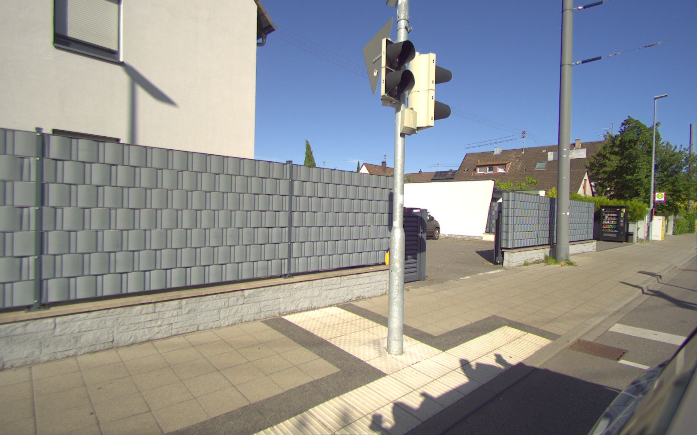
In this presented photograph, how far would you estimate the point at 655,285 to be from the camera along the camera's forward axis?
813 cm

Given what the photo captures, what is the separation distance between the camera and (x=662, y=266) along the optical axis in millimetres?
10471

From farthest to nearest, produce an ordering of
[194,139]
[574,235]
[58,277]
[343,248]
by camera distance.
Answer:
[574,235]
[194,139]
[343,248]
[58,277]

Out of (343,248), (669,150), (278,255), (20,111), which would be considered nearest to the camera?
(278,255)

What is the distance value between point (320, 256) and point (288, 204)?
873 millimetres

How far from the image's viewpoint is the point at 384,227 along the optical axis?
5961mm

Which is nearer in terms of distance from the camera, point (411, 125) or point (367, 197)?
point (411, 125)

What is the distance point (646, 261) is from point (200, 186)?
13.4 metres

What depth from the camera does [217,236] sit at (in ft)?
13.5

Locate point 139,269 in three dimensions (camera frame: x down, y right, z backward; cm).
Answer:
(54, -204, -359)

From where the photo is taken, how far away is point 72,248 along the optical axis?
3196 millimetres

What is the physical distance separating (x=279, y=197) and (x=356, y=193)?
1374 millimetres

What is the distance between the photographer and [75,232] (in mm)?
3228

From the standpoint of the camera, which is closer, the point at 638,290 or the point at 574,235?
the point at 638,290

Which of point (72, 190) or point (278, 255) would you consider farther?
point (278, 255)

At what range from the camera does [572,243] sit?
12272mm

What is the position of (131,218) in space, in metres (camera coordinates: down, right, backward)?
(0.05, -2.07, -3.51)

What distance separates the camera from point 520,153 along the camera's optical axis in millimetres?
50436

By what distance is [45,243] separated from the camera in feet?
10.1

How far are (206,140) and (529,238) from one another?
8.99 m

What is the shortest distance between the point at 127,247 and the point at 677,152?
37537mm

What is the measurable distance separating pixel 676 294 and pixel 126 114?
38.9 ft

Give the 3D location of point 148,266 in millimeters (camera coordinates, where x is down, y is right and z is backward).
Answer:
(518, -1954, -3607)
